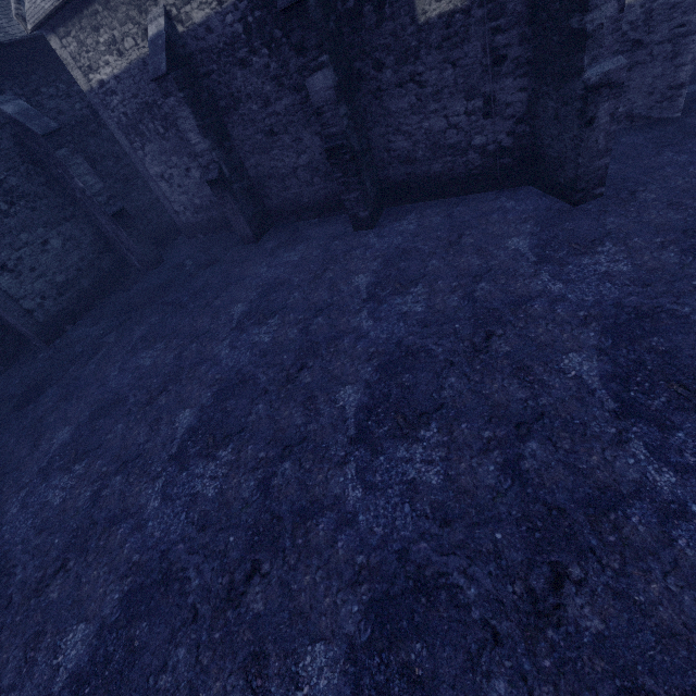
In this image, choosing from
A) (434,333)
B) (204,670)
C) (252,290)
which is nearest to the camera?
(204,670)

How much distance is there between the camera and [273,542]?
4.42m

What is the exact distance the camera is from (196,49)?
8.99 m

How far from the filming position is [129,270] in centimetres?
1356

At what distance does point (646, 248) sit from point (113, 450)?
10.2m

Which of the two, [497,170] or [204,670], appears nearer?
[204,670]

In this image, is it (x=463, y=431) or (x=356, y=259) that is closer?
(x=463, y=431)

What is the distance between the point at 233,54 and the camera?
877 centimetres

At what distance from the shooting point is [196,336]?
8.70 metres

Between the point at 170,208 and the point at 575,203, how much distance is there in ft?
44.6

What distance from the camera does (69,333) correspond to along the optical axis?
11664 mm

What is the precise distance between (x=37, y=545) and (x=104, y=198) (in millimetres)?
10707

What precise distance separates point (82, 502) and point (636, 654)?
7621 mm

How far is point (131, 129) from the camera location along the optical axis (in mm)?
11602

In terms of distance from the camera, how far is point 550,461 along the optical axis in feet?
13.2

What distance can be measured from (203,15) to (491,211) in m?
8.34

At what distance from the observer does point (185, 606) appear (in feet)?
13.9

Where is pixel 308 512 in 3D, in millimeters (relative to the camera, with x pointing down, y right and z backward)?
(2149, -518, -4539)

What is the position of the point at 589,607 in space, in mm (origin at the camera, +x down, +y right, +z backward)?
(2294, 2140, -3078)

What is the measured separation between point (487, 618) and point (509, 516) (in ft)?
3.22

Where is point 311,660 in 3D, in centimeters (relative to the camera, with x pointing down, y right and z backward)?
(311, -36, -346)

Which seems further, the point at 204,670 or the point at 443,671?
the point at 204,670

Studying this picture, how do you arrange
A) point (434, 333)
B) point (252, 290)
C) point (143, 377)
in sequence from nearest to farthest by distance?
point (434, 333) < point (143, 377) < point (252, 290)
